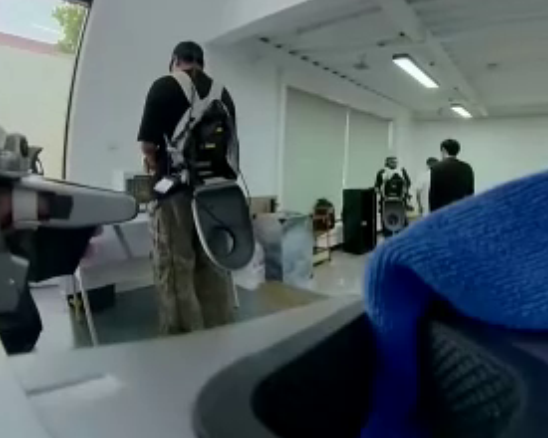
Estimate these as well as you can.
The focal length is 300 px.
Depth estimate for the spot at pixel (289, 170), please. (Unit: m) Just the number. 4.22
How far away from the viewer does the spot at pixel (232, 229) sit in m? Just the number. 1.72
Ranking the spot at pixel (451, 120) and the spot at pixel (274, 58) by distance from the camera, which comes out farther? spot at pixel (451, 120)
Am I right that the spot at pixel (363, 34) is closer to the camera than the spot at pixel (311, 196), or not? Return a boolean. True
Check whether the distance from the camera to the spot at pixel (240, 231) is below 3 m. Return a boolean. True
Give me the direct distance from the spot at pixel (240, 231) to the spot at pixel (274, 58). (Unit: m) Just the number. 2.79
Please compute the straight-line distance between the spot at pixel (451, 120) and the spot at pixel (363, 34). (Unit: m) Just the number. 3.08
